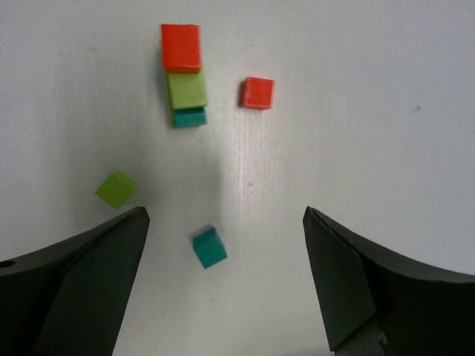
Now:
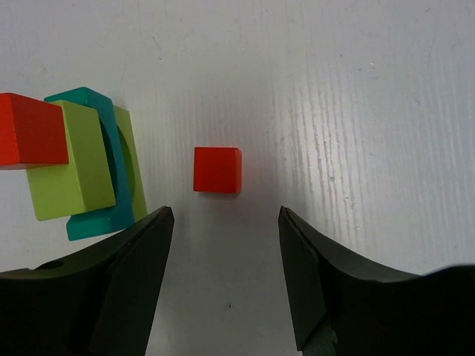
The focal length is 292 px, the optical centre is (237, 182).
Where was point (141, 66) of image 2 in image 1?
[200, 11]
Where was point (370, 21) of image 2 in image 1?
[348, 13]
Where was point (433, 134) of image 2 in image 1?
[370, 87]
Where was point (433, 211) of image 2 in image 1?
[365, 130]
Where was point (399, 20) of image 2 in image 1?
[362, 15]
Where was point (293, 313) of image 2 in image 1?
on the gripper
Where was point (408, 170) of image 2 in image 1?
[356, 106]
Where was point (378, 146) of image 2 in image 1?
[343, 90]
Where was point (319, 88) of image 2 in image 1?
[315, 49]
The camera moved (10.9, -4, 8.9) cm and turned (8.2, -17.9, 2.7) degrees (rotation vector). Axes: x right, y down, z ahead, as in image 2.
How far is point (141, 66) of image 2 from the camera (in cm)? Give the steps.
Match in image 1: (200, 11)
Lens distortion: small
Without the rotation = (200, 11) rotated by (-8.2, 17.9, -2.7) degrees = (285, 62)
Disparity in x = 285 - 141 = 144 px
Pixels from centre = 285 - 237 = 48 px
Depth = (focal length * move right - pixels from centre * move ahead) / disparity = (292 * 10.9 - 48 * 8.9) / 144 = (3182.8 - 427.2) / 144 = 2755.6 / 144 = 19.1 cm
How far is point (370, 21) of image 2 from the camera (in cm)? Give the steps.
Match in image 1: (348, 13)
Lens distortion: small
Without the rotation = (348, 13) rotated by (-8.2, 17.9, -2.7) degrees = (447, 33)
Disparity in x = 447 - 370 = 77 px
Pixels from centre = 447 - 237 = 210 px
Depth = (focal length * move right - pixels from centre * move ahead) / disparity = (292 * 10.9 - 210 * 8.9) / 77 = (3182.8 - 1869) / 77 = 1313.8 / 77 = 17.1 cm
